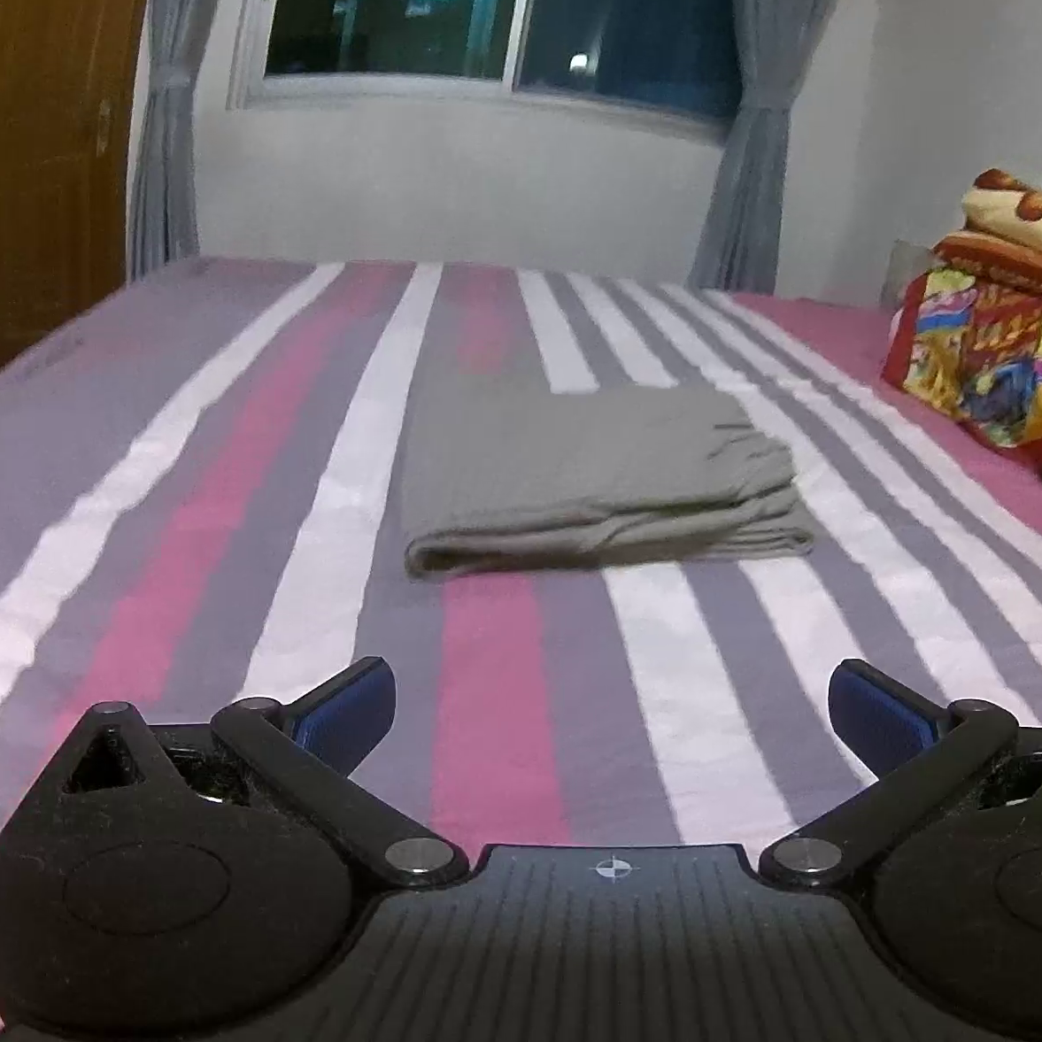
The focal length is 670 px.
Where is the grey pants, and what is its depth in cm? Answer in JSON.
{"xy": [597, 487], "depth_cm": 44.8}
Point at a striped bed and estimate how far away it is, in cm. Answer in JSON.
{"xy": [216, 513], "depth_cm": 41.2}
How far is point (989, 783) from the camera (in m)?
0.076
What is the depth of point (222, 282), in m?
0.971
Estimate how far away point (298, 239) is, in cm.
171.1
